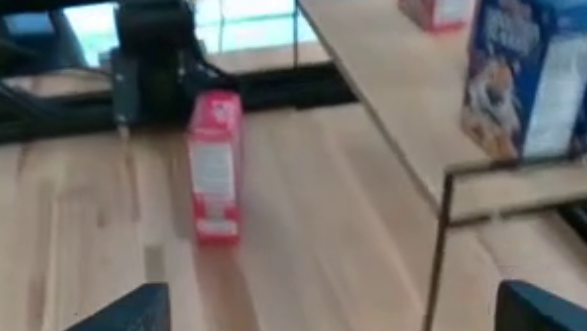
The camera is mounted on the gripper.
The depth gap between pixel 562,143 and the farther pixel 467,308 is 10.3 centimetres.
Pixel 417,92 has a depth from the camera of 54.7 centimetres.
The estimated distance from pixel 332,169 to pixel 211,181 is 18.6 centimetres.
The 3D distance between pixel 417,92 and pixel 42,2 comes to 73.5 centimetres.
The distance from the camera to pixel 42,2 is 103.8 centimetres.
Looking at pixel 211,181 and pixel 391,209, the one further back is pixel 391,209.
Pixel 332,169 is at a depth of 71.1 centimetres.
